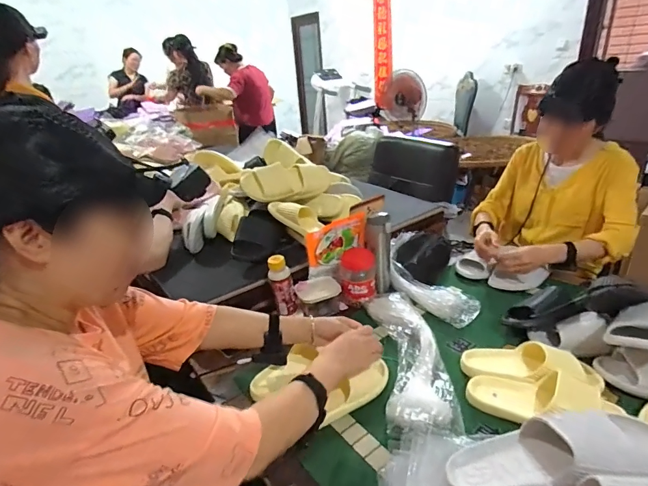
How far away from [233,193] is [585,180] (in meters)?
1.033

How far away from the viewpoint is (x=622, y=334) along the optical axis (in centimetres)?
64.7

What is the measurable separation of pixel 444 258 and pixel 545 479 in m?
0.745

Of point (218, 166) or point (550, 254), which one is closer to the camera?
point (550, 254)

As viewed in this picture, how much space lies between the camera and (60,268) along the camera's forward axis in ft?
1.419

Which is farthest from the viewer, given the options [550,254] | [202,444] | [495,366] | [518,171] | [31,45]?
[31,45]

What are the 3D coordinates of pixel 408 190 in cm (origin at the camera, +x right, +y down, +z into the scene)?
(37.7, -23.2, 170.9)

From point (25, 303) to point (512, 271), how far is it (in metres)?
1.004

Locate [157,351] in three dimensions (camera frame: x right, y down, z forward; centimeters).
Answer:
(-28.6, 18.8, 67.8)

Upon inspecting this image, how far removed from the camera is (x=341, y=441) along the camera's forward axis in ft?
2.108

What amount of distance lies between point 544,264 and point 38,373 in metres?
1.055

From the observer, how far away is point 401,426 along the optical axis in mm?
639

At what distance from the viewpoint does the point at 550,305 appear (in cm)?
80.2

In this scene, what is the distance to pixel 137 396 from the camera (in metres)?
0.416

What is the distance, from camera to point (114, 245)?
0.470 meters

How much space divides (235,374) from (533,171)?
1.033 meters

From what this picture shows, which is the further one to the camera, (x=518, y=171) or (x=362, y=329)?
(x=518, y=171)

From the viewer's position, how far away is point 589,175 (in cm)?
106.0

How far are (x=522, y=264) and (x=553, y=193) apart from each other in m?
0.283

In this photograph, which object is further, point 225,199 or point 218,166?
point 218,166

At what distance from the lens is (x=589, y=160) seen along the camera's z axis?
1.070 meters

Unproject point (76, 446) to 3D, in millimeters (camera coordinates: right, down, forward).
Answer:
(-239, 197, 382)

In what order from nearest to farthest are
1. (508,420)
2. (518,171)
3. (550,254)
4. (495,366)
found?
(508,420)
(495,366)
(550,254)
(518,171)
